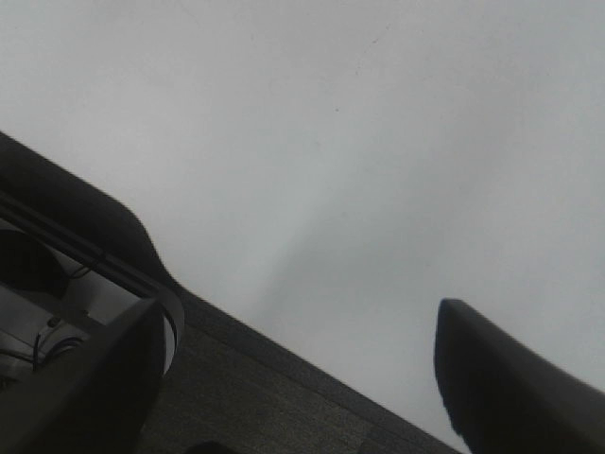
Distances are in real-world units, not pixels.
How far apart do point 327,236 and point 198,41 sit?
139 mm

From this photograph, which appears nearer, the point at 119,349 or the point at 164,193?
the point at 119,349

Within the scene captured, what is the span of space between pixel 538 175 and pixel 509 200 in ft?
0.081

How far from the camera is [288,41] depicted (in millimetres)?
285

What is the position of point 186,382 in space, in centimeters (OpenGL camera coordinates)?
(-27.1, -40.6, -111.1)

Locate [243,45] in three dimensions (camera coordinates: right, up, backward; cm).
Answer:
(-3.5, 9.7, -28.2)

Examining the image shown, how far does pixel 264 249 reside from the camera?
11.25 inches

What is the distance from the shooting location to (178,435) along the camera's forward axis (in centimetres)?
112.0

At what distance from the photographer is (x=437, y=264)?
29.7cm

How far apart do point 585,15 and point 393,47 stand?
0.130 m

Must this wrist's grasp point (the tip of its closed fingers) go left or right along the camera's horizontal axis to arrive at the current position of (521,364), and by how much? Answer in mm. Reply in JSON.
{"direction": "right", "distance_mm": 40}

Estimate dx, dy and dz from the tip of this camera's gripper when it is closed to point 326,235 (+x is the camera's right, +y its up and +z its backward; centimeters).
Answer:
(1.5, 1.5, -16.9)

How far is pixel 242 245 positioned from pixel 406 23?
0.169 metres

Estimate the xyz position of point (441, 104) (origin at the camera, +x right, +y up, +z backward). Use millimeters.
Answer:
(87, 65, -296)

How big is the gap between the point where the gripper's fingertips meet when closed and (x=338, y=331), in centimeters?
17.8

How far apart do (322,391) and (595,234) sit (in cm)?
93.8

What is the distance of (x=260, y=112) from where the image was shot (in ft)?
0.933

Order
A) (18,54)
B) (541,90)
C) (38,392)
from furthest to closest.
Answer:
(541,90) → (18,54) → (38,392)

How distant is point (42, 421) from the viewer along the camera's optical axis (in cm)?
6.6

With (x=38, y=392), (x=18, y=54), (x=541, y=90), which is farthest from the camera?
(x=541, y=90)

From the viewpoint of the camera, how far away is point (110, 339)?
0.303 ft

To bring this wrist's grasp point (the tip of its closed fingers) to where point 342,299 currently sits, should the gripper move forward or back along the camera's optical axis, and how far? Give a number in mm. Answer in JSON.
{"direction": "forward", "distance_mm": 170}

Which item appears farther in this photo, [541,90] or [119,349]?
[541,90]

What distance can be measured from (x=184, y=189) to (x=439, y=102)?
16.5 centimetres

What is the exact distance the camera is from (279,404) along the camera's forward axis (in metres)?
1.133

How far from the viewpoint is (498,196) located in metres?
0.301
